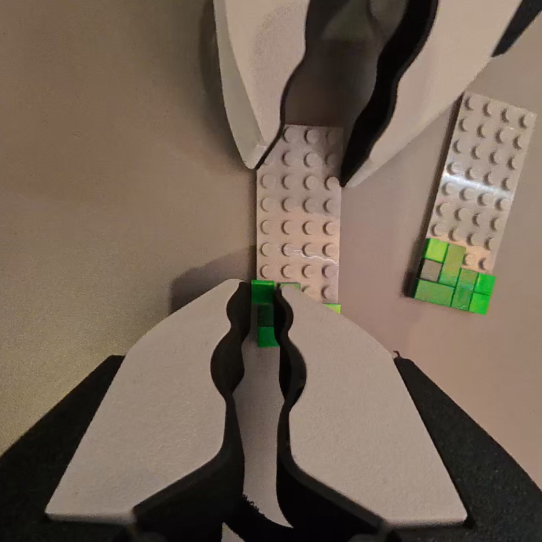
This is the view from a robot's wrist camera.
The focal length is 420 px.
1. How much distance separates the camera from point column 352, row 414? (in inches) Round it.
Close to 3 in.
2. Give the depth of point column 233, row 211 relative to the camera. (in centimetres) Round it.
Point column 233, row 211 sits about 16 cm away.
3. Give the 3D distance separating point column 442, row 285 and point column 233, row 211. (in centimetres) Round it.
Just about 9 cm.
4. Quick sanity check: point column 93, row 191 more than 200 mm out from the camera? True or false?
false
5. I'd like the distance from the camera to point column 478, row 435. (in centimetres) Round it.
About 7 cm from the camera.
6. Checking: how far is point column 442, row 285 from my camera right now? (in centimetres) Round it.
I'd estimate 17 cm.
